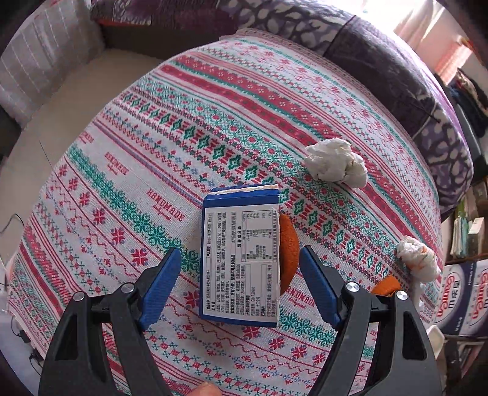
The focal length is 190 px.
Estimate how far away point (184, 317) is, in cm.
12.7
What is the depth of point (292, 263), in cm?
13.1
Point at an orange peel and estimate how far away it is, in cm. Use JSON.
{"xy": [288, 247], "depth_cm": 13.5}
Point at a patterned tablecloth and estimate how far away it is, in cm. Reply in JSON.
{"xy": [152, 171], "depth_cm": 15.5}
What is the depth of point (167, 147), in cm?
16.2
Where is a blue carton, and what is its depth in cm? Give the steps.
Location: (241, 259)
Endpoints: (200, 254), (279, 256)
Span in the image = √((279 − 200)² + (256 − 254)²) = 79 px
Physical span ≈ 5.4 cm
Depth = focal length × physical span ÷ span in the image = 190 × 5.4 ÷ 79 = 13.0 cm
